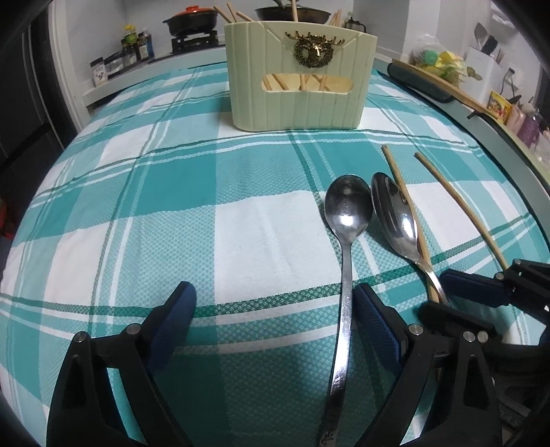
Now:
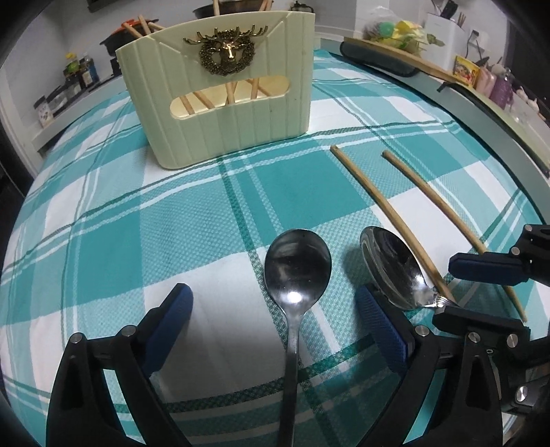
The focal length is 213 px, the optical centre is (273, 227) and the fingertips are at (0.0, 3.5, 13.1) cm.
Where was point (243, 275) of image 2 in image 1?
[308, 204]
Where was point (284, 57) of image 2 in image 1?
[352, 65]
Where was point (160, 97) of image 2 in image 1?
[257, 69]
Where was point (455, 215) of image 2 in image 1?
[469, 209]
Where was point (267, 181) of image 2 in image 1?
[327, 152]
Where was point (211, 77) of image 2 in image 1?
[299, 66]
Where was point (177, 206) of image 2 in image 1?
[253, 154]
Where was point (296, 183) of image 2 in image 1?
[349, 158]
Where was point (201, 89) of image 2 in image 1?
[281, 74]
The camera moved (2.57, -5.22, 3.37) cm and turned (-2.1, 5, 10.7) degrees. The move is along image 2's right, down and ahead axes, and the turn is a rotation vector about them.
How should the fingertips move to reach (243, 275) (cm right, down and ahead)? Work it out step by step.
Match in image 1: (308, 204)
Lens distortion: small
Corrected for the turn = (308, 204) rotated by (2.1, -5, -10.7) degrees = (284, 192)
Parallax in y = 192 - 275 = -83 px
Pixels from centre = 192 - 227 = -35 px
Depth = (focal length * move down - pixels from centre * move ahead) / parallax = (213 * (-5.22) - (-35) * 3.37) / (-83) = (-1111.86 - (-117.95)) / (-83) = -993.91 / (-83) = 12.0 cm
Right of the camera = (x - centre x) * depth / focal length = (243 - 273) * 12.0 / 213 = -1.7 cm
Down from the camera = (y - centre y) * depth / focal length = (275 - 227) * 12.0 / 213 = 2.7 cm
From the fingertips = (right, down, depth) - fingertips = (-1.7, 2.7, 12.0) - (0.0, 3.5, 13.1) = (-1.7, -0.8, -1.1) cm
Would the fingertips close on that exact spot? yes
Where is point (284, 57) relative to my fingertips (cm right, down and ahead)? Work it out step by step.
Match in image 1: (352, 65)
Lens distortion: too large to triangulate
Depth by eye: about 12.4 cm
Right of the camera: about 0.8 cm
Down from the camera: about -13.0 cm
From the fingertips = (right, down, depth) - fingertips = (0.8, -13.0, 12.4) - (0.0, 3.5, 13.1) = (0.8, -16.5, -0.7) cm
Would the fingertips close on that exact spot? no
